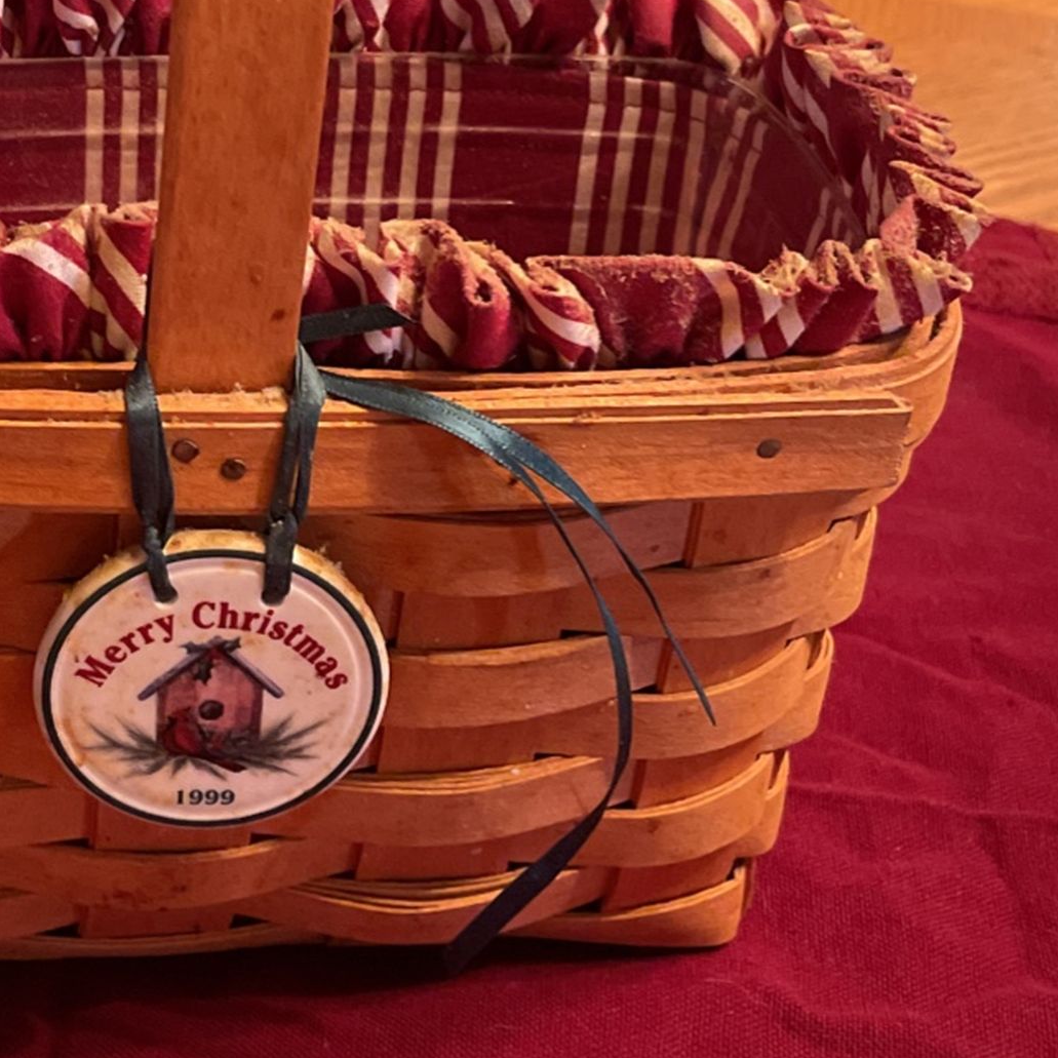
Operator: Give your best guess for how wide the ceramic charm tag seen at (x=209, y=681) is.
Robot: That'd be about 5.8 cm.
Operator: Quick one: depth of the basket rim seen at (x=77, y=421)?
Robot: It's roughly 49.8 cm from the lens.
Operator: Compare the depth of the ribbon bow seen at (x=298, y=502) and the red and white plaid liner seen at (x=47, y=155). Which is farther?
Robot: The red and white plaid liner, it's more distant.
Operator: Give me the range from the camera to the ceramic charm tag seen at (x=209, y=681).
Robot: It's about 51.6 cm away.
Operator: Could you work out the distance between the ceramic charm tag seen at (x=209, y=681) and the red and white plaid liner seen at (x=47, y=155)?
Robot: About 19.9 cm apart.
